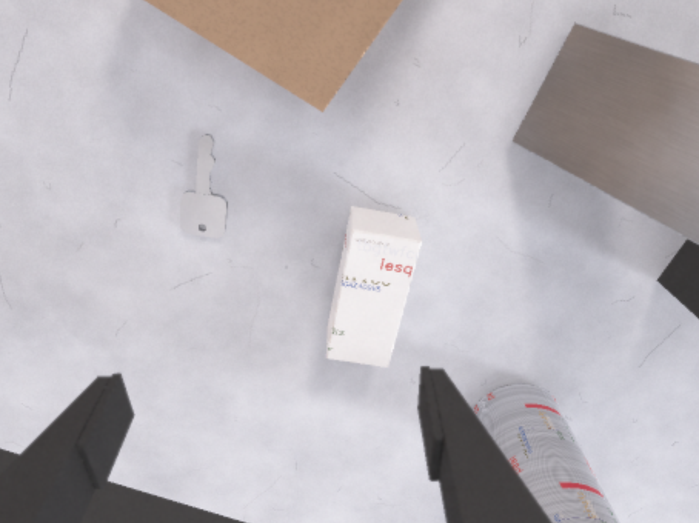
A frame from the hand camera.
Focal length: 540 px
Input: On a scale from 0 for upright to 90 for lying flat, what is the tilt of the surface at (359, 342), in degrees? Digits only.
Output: 90
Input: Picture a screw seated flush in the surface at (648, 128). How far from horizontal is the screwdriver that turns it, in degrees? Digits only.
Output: 36
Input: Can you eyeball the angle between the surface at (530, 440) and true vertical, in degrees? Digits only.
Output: 0
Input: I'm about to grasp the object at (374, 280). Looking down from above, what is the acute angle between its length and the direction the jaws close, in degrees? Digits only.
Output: 78
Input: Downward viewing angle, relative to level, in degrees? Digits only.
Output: 64
